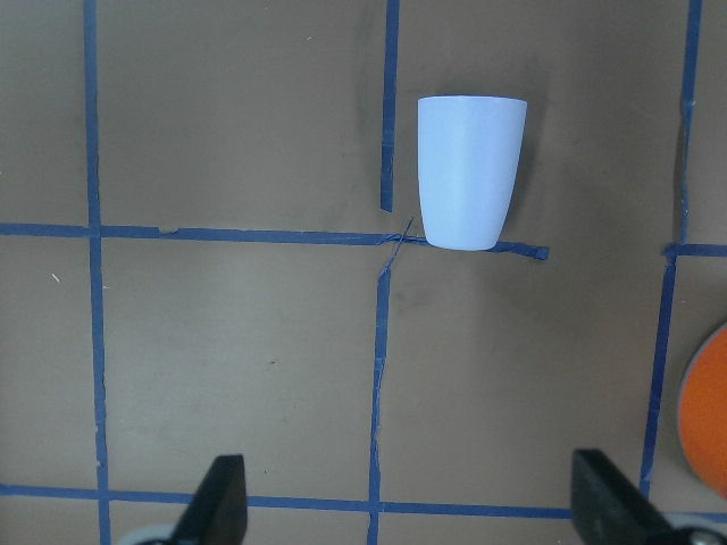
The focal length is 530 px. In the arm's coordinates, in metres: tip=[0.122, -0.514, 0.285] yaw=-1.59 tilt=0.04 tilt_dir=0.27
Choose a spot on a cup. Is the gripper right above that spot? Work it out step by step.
Cup: pixel (470, 135)
Where the gripper would land: (387, 320)
Offset right in the image ≈ 0.058 m
Offset up in the image ≈ 0.138 m
Image right, in the arm's axes = (cos(yaw), sin(yaw)) = (cos(-1.59), sin(-1.59)) = (-0.019, -1.000)
Image up, in the arm's axes = (-sin(yaw), cos(yaw)) = (1.000, -0.019)
Move = offset right * image right + offset up * image up = 0.058 * (-0.019, -1.000) + 0.138 * (1.000, -0.019) = (0.137, -0.061) m
New position = tip + move = (0.122, -0.514) + (0.137, -0.061) = (0.259, -0.575) m
Distance to move = sqrt(0.137^2 + (-0.061)^2) = 0.150 m
Lined up (within 0.02 m)? 0.150 >= 0.02, so no
